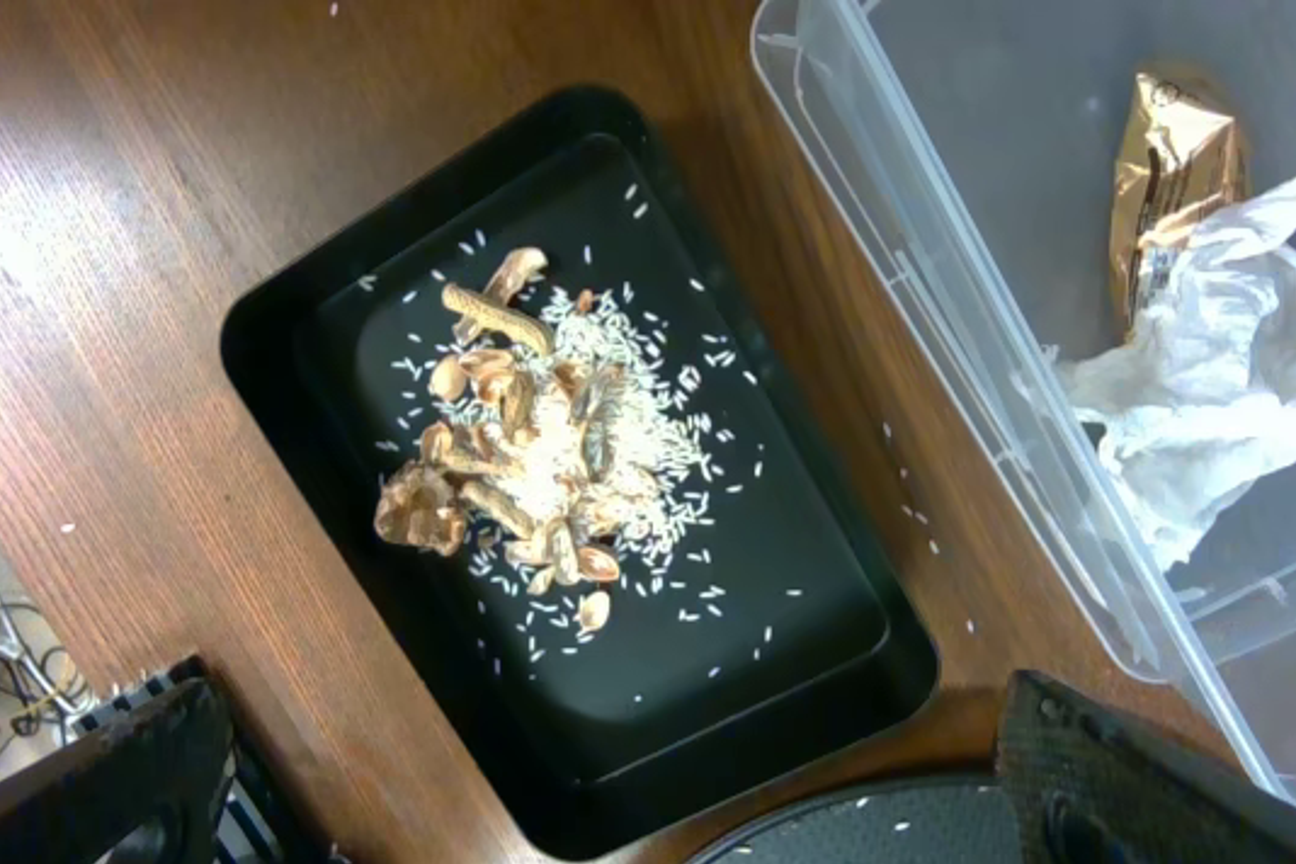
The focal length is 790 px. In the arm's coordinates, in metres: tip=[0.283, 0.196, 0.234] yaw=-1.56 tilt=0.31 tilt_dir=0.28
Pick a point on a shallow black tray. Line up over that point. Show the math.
Shallow black tray: pixel (622, 736)
Spot straight below the gripper: (667, 428)
Gap right in the picture ≈ -0.019 m
Gap up in the picture ≈ -0.146 m
Picture right, in the arm's axes = (cos(yaw), sin(yaw)) = (cos(-1.56), sin(-1.56)) = (0.011, -1.000)
Picture up, in the arm's axes = (-sin(yaw), cos(yaw)) = (1.000, 0.011)
Move = gap right × picture right + gap up × picture up = -0.019 × (0.011, -1.000) + (-0.146) × (1.000, 0.011) = (-0.146, 0.017) m
Goal = tip + move = (0.283, 0.196) + (-0.146, 0.017) = (0.137, 0.213) m
Distance to move = √((-0.146)² + 0.017²) = 0.147 m
Already lined up (within 0.02 m)? 0.147 ≥ 0.02, so no
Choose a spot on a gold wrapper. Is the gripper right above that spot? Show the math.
Gold wrapper: pixel (1183, 178)
Spot straight below the gripper: (667, 428)
Gap right in the picture ≈ 0.178 m
Gap up in the picture ≈ 0.095 m
Picture right, in the arm's axes = (cos(yaw), sin(yaw)) = (cos(-1.56), sin(-1.56)) = (0.011, -1.000)
Picture up, in the arm's axes = (-sin(yaw), cos(yaw)) = (1.000, 0.011)
Move = gap right × picture right + gap up × picture up = 0.178 × (0.011, -1.000) + 0.095 × (1.000, 0.011) = (0.097, -0.177) m
Goal = tip + move = (0.283, 0.196) + (0.097, -0.177) = (0.380, 0.019) m
Distance to move = √(0.097² + (-0.177)²) = 0.202 m
Lined up (within 0.02 m)? 0.202 ≥ 0.02, so no
